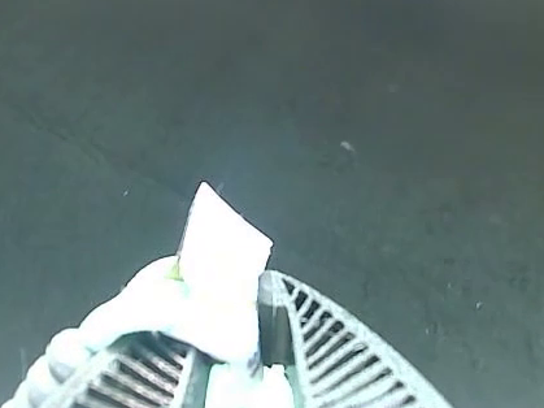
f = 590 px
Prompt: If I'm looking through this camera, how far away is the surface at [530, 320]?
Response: 358 millimeters or so.

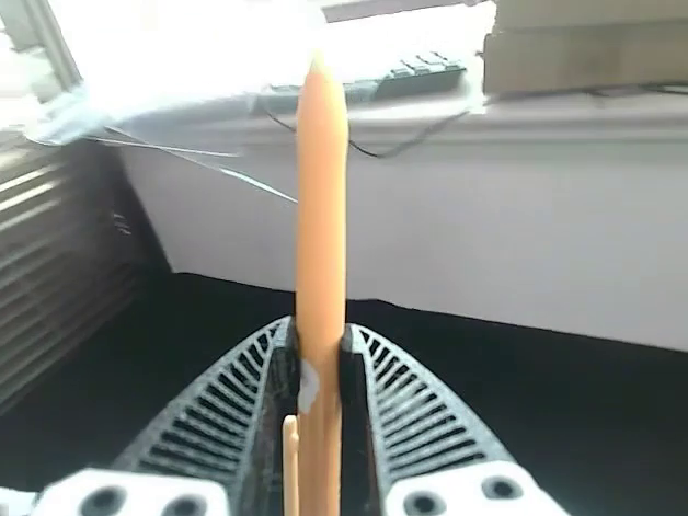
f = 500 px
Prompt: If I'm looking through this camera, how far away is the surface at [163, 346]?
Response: 648 millimeters or so.

